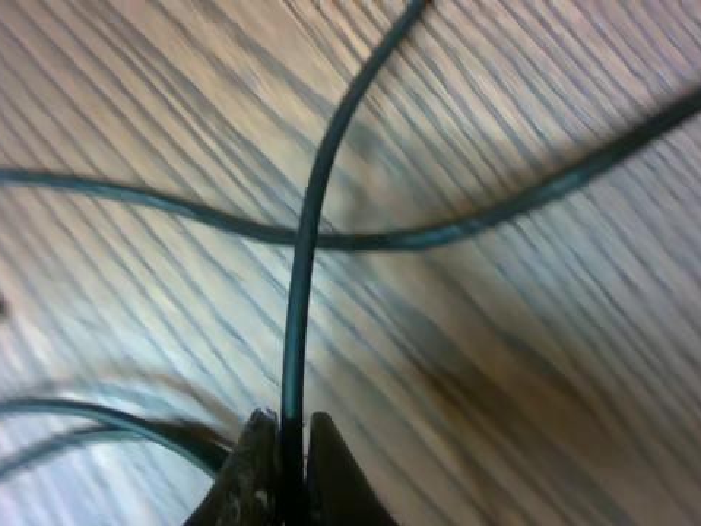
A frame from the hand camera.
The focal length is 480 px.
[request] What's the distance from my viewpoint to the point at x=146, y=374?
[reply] About 140 millimetres.
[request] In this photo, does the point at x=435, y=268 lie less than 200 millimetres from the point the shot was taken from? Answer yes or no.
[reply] Yes.
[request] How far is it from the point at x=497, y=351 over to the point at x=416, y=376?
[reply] Around 22 millimetres, point to point.
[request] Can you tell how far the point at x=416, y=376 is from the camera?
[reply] Estimated at 130 millimetres.
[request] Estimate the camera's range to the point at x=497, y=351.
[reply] Somewhere near 127 millimetres.
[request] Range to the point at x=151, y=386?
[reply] The point at x=151, y=386 sits about 140 millimetres away.
